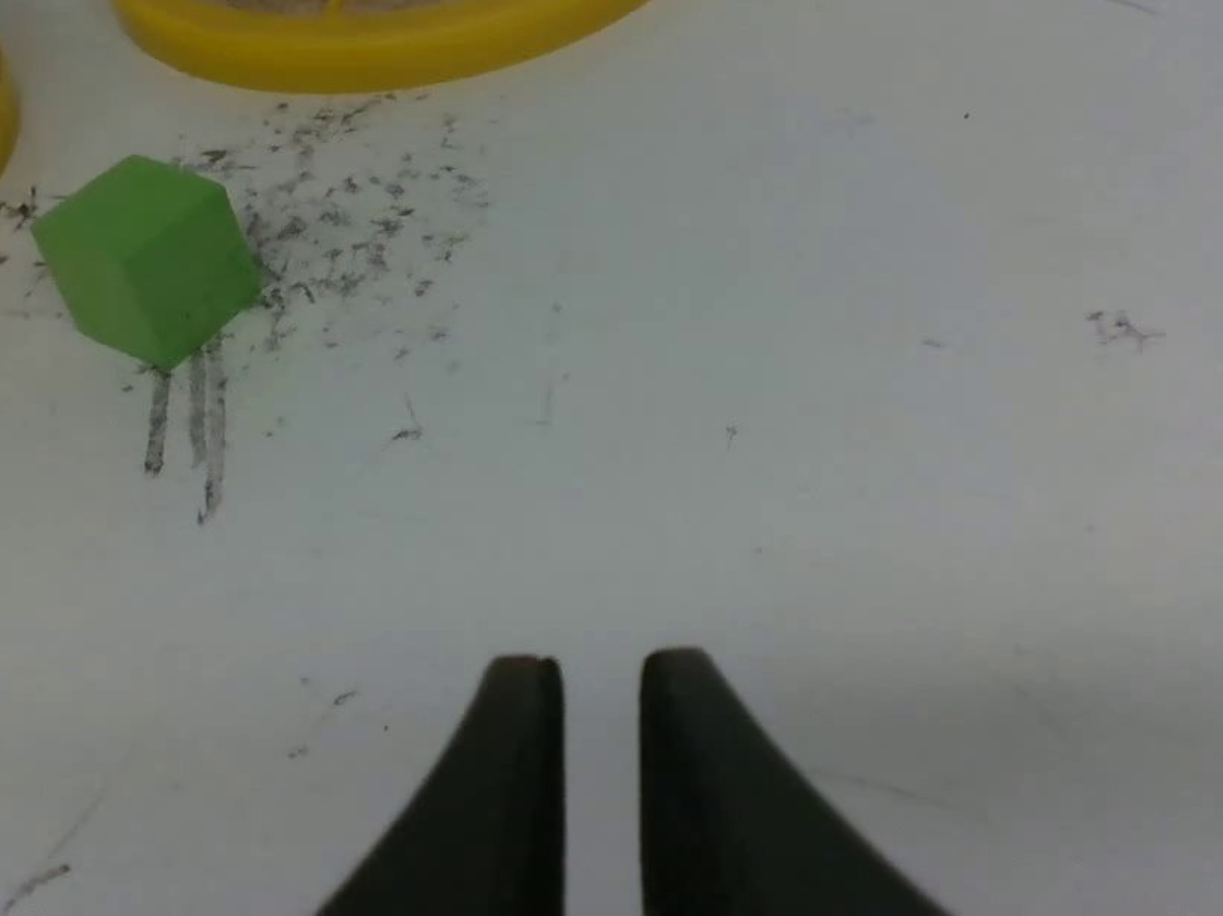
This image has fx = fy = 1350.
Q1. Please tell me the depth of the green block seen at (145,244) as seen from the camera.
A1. 12.4 in

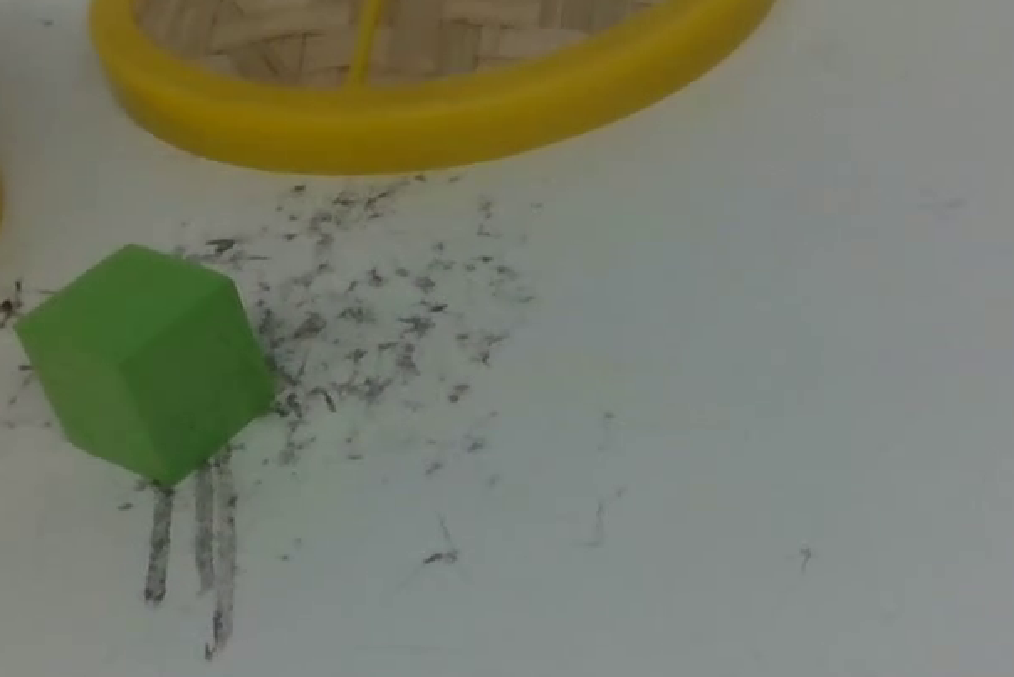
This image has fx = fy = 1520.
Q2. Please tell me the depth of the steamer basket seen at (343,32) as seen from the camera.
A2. 17.1 in

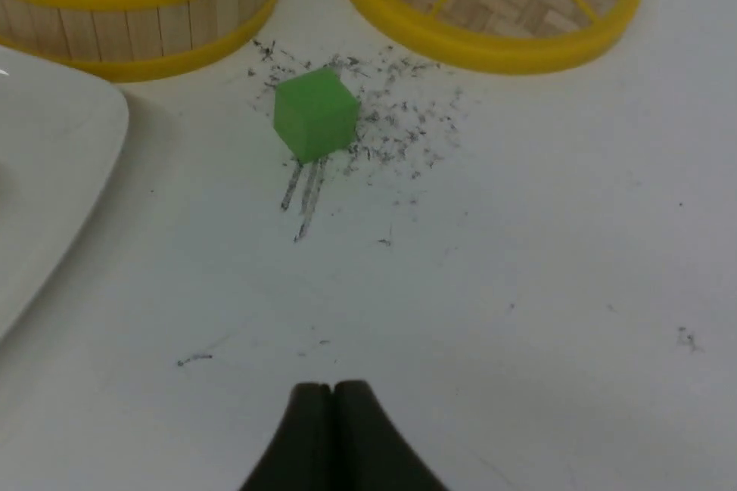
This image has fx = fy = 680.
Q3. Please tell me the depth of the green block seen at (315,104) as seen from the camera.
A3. 14.8 in

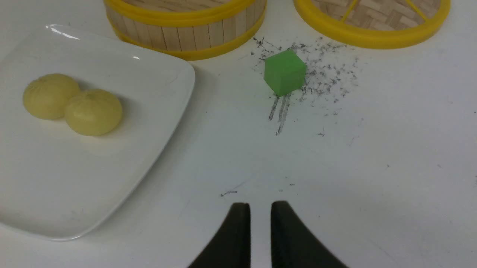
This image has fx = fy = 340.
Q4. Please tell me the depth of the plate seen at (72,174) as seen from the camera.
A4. 13.0 in

